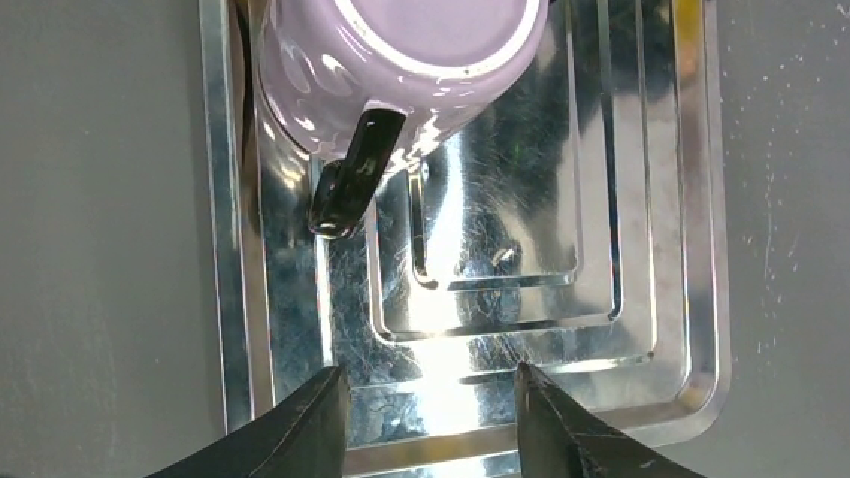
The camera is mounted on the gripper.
Mirror this picture across its horizontal midline: is the stepped stainless-steel tray at column 556, row 238 now left or right of centre?
[1] left [2] right
2

Within the frame, could more equal-width items be lined up side by side to the right of the stepped stainless-steel tray at column 556, row 238 than to its left?
[1] no [2] yes
1

